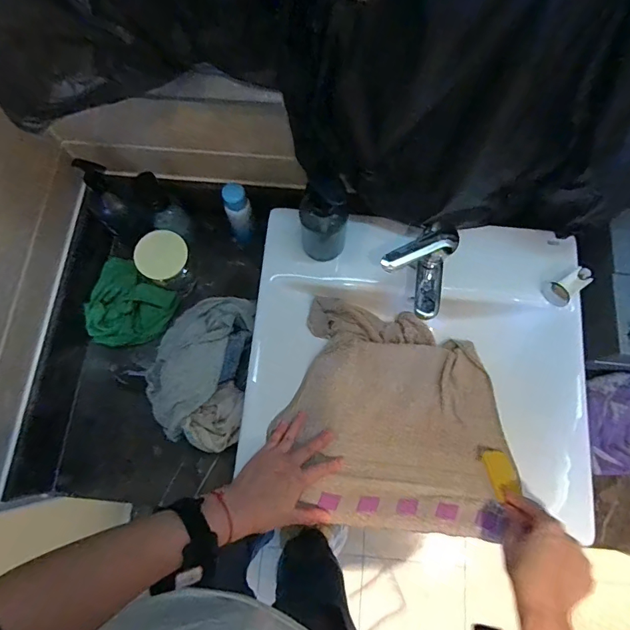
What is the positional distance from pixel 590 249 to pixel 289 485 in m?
0.553

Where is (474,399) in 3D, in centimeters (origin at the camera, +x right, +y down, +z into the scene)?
(24.2, 12.8, 64.6)

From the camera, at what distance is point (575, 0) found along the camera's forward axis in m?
0.324

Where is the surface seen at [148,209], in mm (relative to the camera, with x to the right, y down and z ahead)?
(-275, -174, 702)

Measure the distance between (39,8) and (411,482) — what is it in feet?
2.069

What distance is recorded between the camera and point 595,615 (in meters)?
1.229

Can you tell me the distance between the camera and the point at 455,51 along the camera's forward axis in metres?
0.365

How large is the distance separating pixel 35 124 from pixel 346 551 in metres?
1.320

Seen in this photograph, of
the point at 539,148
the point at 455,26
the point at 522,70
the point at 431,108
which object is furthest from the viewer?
the point at 539,148

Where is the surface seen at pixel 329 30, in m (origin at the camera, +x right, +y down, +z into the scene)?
(0.012, -0.232, 0.348)

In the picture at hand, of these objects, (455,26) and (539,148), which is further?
(539,148)

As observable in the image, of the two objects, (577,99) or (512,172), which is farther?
(512,172)

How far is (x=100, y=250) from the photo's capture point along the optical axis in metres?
0.770

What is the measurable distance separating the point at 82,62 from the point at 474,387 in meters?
0.621

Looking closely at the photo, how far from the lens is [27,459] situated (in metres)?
0.622

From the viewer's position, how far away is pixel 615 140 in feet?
1.403

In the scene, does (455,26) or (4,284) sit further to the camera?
(4,284)

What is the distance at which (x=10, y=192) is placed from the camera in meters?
0.570

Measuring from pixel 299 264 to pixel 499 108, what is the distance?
326 mm

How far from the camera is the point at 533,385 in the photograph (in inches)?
25.10

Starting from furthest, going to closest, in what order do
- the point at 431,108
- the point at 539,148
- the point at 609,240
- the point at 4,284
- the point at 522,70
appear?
the point at 609,240 → the point at 4,284 → the point at 539,148 → the point at 431,108 → the point at 522,70

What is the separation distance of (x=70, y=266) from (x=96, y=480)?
0.350 metres

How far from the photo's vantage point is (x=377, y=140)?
1.534ft
